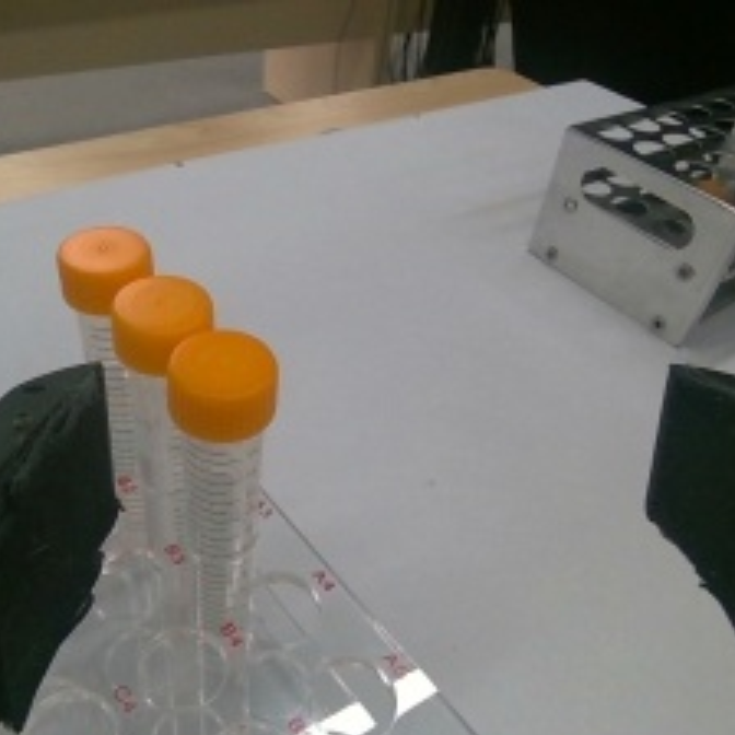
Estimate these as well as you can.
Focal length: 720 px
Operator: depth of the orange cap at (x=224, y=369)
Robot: Somewhere near 13.1 centimeters.
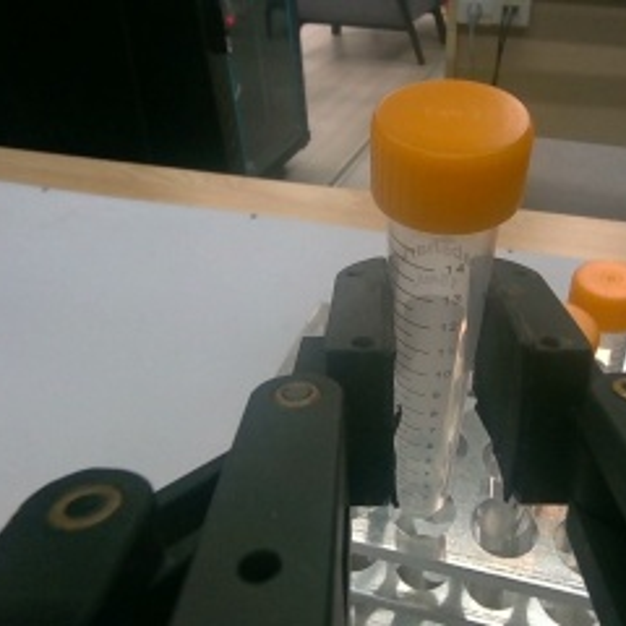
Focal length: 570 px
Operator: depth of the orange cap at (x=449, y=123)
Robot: Somewhere near 6.2 centimeters.
